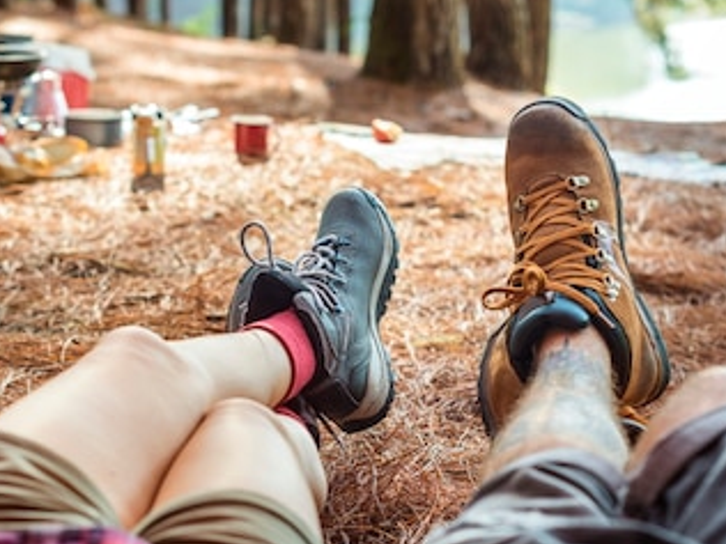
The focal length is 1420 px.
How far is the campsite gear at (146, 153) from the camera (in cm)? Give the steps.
Opposite edges: (148, 105), (149, 191)
True span ≈ 24.0 cm
Span in pixels = √((149 − 148)² + (191 − 105)²) = 86 px
Distance = focal length × true span ÷ span in pixels = 1420 × 24.0 ÷ 86 = 396.3 cm
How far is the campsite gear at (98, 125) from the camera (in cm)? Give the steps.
Opposite edges: (65, 127), (124, 127)
True span ≈ 18.5 cm
Span in pixels = 124 − 65 = 59 px
Distance = focal length × true span ÷ span in pixels = 1420 × 18.5 ÷ 59 = 445.3 cm
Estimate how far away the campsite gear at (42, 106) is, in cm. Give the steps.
Opposite edges: (47, 69), (47, 135)
True span ≈ 20.8 cm
Span in pixels = 135 − 69 = 66 px
Distance = focal length × true span ÷ span in pixels = 1420 × 20.8 ÷ 66 = 447.5 cm
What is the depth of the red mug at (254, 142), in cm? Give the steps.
Opposite edges: (252, 115), (252, 162)
True span ≈ 13.9 cm
Span in pixels = 162 − 115 = 47 px
Distance = focal length × true span ÷ span in pixels = 1420 × 13.9 ÷ 47 = 420.0 cm
